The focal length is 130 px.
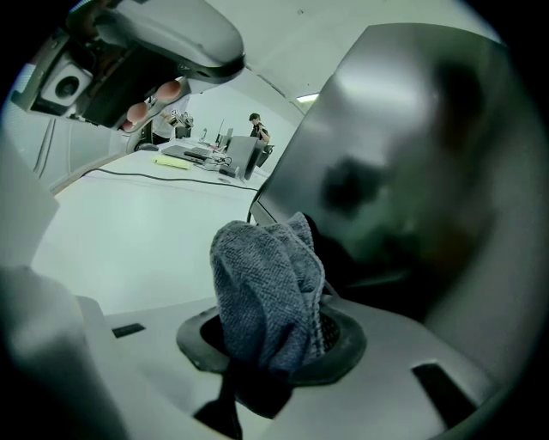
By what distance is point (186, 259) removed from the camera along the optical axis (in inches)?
7.03

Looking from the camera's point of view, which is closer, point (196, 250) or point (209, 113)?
point (196, 250)

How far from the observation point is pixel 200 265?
0.183 meters

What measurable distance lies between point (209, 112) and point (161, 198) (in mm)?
4504

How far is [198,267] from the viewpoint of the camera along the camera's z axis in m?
0.179

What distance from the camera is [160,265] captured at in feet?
0.475

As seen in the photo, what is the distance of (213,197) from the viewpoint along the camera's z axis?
0.399 meters

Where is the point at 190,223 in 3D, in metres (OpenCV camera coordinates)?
(-0.181, -0.001, 0.250)

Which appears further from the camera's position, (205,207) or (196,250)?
(205,207)

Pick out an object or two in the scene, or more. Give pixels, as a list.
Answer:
- cloth [268, 288]

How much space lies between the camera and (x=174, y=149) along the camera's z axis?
65.7 cm

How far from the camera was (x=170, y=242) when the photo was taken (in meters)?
0.185

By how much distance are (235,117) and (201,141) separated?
237.5cm

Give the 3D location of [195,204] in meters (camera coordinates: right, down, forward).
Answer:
(-0.215, -0.053, 0.318)

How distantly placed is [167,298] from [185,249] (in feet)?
0.294

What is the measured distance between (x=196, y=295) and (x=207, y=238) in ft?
0.395

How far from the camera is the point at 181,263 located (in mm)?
168

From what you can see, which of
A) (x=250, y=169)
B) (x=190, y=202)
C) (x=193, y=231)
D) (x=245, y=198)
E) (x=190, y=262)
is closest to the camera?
(x=190, y=262)
